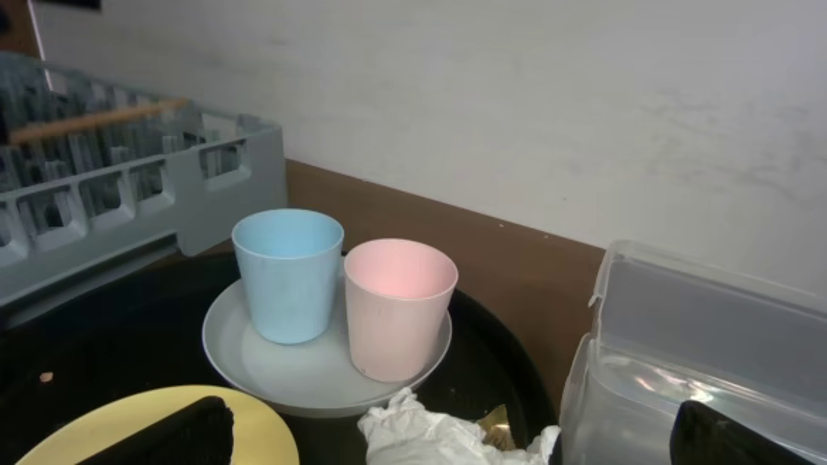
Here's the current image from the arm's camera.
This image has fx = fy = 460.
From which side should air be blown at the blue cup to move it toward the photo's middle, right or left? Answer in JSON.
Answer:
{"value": "left"}
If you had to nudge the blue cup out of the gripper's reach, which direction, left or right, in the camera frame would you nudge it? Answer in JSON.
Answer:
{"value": "left"}
